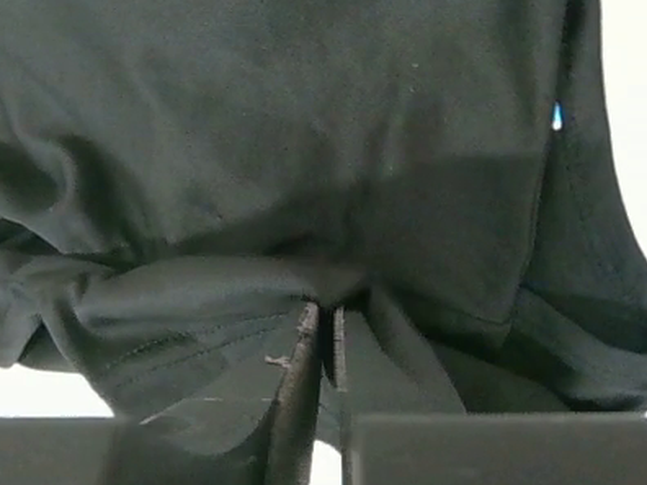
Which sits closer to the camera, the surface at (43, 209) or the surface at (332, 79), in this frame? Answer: the surface at (332, 79)
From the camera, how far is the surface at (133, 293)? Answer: 9.1 in
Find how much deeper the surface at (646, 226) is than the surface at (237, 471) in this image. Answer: 4.2 in
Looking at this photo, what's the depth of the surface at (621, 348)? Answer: 7.2 in
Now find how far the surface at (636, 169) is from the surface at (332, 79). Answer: 3.5 in
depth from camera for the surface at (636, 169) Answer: 6.8 in
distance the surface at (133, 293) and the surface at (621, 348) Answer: 6.4 in
